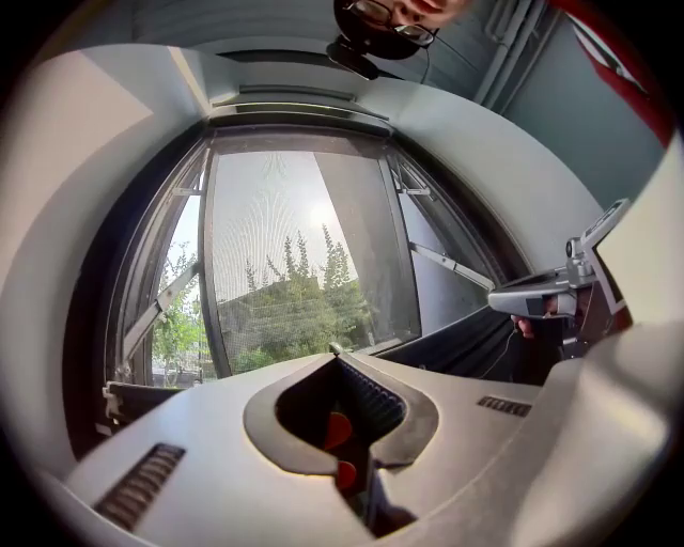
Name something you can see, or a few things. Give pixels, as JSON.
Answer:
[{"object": "fine mesh screen", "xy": [289, 256]}]

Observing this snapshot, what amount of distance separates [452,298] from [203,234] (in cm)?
79.2

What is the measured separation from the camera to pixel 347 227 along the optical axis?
536mm

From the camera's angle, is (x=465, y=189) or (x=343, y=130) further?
(x=343, y=130)

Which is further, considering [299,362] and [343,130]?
[343,130]

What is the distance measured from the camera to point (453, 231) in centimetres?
38.8

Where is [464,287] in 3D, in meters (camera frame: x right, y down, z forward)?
(0.373, 0.039, 0.406)

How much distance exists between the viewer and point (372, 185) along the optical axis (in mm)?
586

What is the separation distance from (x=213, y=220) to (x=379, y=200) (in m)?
0.586

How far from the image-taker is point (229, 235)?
0.411 metres

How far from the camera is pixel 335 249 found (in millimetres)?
515

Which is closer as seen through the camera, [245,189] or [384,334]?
[245,189]

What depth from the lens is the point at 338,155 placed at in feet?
1.799

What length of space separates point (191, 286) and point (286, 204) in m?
0.361

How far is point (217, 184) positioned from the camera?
40.3 centimetres

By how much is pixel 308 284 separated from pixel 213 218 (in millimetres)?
355

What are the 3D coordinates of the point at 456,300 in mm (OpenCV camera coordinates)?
(390, 86, 456)

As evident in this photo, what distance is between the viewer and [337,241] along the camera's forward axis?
0.519 metres
